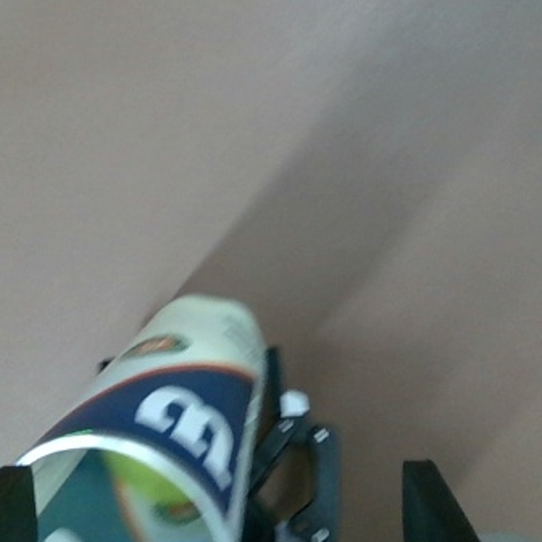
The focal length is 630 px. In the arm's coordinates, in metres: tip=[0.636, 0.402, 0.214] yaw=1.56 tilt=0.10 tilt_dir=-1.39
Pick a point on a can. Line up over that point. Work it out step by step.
Can: at (123, 537)
Where the gripper would land: (220, 473)
Gap right in the picture ≈ -0.029 m
Gap up in the picture ≈ -0.023 m
Picture right, in the arm's axes = (cos(yaw), sin(yaw)) = (cos(1.56), sin(1.56)) = (0.011, 1.000)
Picture up, in the arm's axes = (-sin(yaw), cos(yaw)) = (-1.000, 0.011)
Move = gap right * picture right + gap up * picture up = -0.029 * (0.011, 1.000) + (-0.023) * (-1.000, 0.011) = (0.023, -0.029) m
Goal = tip + move = (0.636, 0.402) + (0.023, -0.029) = (0.659, 0.373) m
Length of the move = sqrt(0.023^2 + (-0.029)^2) = 0.037 m
Lined up before moving (within 0.02 m)? 0.037 >= 0.02, so no
